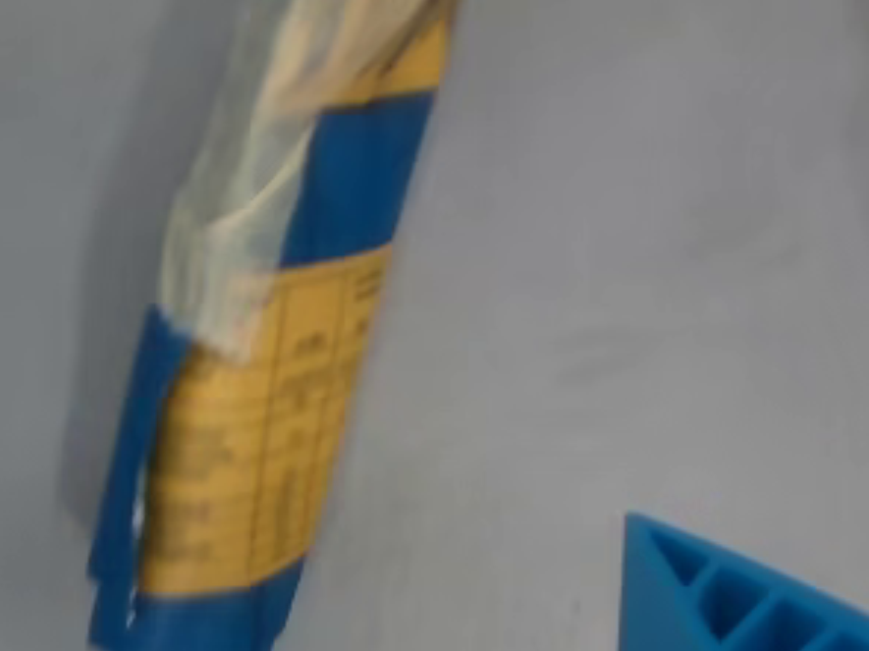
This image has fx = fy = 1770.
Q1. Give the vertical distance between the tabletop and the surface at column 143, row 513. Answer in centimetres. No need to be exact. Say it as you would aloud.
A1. Three centimetres.

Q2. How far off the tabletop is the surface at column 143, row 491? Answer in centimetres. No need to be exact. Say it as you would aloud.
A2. Three centimetres.

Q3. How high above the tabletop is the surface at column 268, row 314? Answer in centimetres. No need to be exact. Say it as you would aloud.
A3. Three centimetres.

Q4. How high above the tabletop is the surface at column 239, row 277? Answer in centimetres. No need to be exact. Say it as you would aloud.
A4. Four centimetres.

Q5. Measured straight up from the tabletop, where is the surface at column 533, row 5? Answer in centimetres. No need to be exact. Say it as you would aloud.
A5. Zero centimetres.

